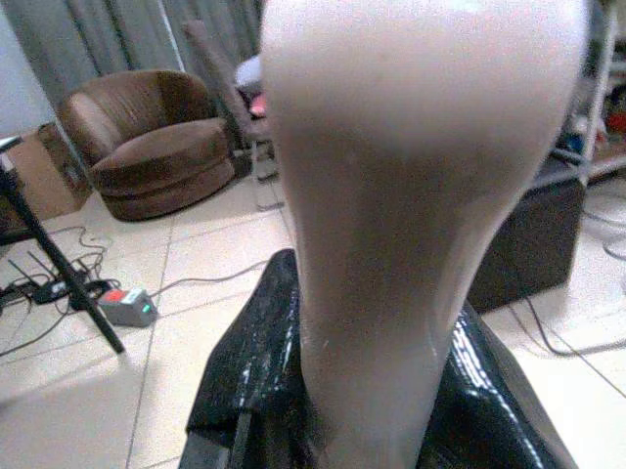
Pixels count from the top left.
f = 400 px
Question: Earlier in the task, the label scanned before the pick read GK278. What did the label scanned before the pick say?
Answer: GK278

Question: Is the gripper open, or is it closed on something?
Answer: Closed on something

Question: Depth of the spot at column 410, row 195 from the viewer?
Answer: 2.1 inches

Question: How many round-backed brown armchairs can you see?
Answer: One

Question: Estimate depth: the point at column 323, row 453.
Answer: 2.5 inches

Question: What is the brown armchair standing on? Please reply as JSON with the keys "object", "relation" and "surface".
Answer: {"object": "brown armchair", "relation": "on", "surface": "tiled floor"}

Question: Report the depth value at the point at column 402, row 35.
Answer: 1.8 inches

